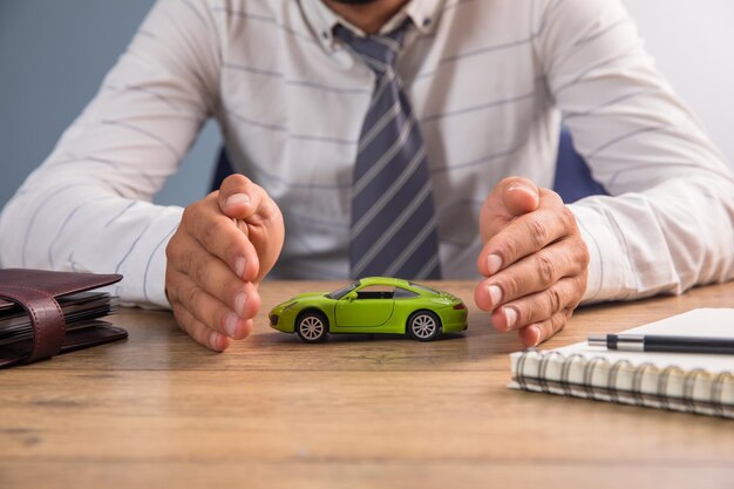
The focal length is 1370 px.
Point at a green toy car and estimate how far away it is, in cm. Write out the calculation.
Location: (371, 310)
Opposite edges: (270, 314), (464, 307)
Apparent span = √((464 - 270)² + (314 - 307)²) = 194 px
Physical span ≈ 13.1 cm
Depth = focal length × physical span / apparent span = 1370 × 13.1 / 194 = 92.5 cm
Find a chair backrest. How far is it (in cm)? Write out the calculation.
Location: (563, 185)
Opposite edges: (215, 171), (605, 192)
Apparent span = √((605 - 215)² + (192 - 171)²) = 391 px
Physical span ≈ 40.7 cm
Depth = focal length × physical span / apparent span = 1370 × 40.7 / 391 = 142.6 cm
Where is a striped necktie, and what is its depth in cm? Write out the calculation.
Location: (391, 175)
Opposite edges: (379, 36), (400, 276)
Apparent span = √((400 - 379)² + (276 - 36)²) = 241 px
Physical span ≈ 23.2 cm
Depth = focal length × physical span / apparent span = 1370 × 23.2 / 241 = 131.9 cm
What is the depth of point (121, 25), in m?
1.879
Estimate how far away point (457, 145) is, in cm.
139.0
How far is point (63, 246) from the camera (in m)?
1.135
